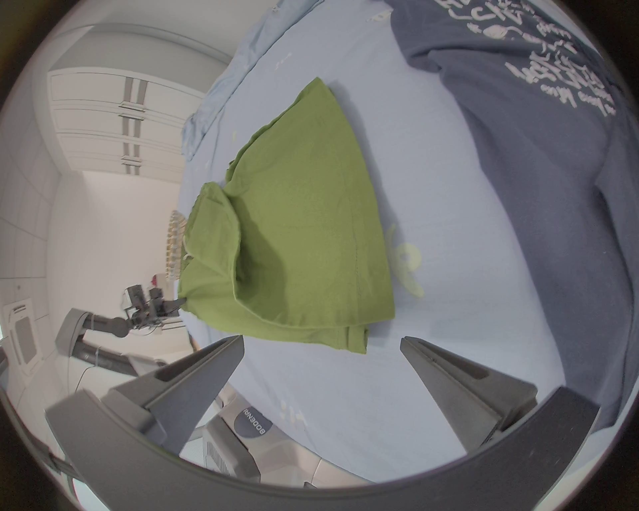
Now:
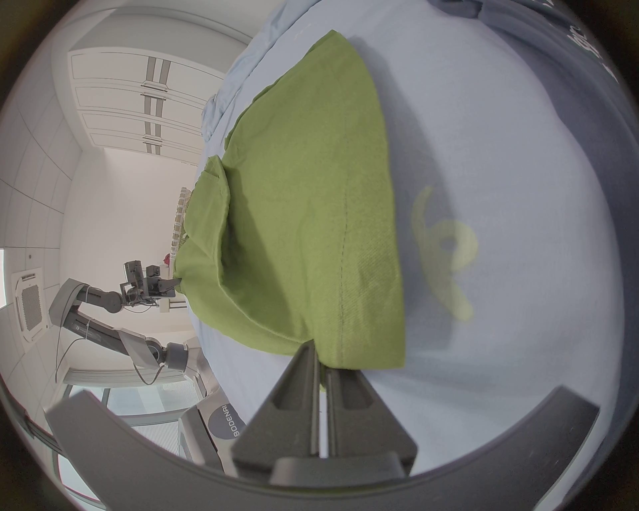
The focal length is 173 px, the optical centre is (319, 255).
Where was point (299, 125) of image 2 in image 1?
[302, 173]
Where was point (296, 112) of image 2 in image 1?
[298, 161]
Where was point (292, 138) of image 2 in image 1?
[297, 183]
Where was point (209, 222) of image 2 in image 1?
[221, 246]
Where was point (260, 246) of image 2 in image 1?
[279, 265]
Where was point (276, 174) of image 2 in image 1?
[286, 210]
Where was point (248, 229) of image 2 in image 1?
[265, 252]
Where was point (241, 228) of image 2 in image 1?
[257, 251]
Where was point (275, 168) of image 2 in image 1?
[285, 205]
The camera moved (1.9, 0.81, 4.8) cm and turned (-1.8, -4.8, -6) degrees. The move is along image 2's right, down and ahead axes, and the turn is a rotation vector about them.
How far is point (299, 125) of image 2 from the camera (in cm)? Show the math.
Same point in image 1: (302, 173)
Lens distortion: too large to triangulate
Depth by eye ≈ 10.3 cm
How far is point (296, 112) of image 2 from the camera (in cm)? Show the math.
Same point in image 1: (298, 161)
Lens distortion: too large to triangulate
Depth by eye ≈ 10.6 cm
